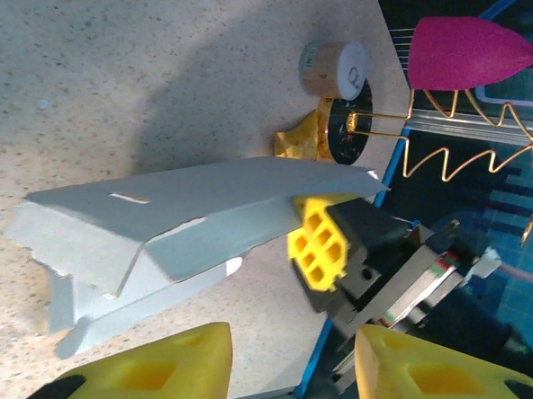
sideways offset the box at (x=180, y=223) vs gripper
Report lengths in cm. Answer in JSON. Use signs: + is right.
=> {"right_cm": -5.2}
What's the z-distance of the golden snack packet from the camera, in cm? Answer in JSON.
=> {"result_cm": 46.6}
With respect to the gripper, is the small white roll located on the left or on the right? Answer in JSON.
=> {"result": "right"}
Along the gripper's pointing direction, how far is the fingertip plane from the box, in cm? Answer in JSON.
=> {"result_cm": 7.2}
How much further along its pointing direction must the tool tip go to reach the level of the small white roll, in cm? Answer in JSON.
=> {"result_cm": 41.4}
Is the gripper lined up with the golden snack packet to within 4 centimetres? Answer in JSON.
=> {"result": false}
